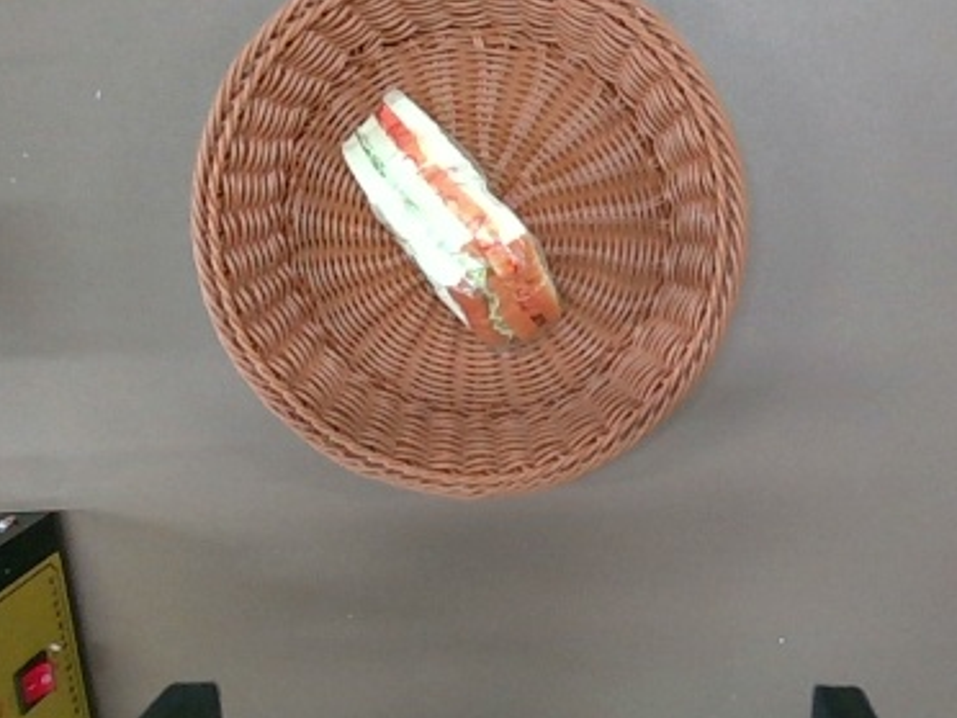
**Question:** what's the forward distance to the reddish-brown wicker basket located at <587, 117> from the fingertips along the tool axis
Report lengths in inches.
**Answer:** 16.7 in

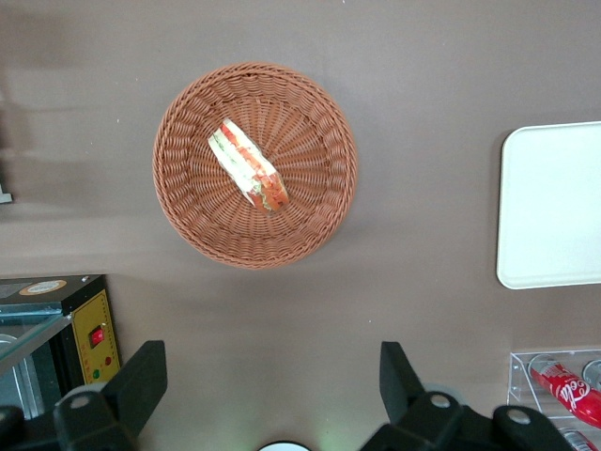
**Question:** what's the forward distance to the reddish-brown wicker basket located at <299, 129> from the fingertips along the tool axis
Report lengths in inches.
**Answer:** 16.4 in

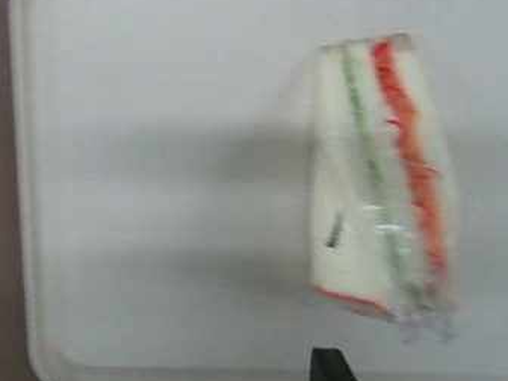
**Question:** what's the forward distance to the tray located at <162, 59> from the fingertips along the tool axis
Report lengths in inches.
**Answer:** 6.8 in

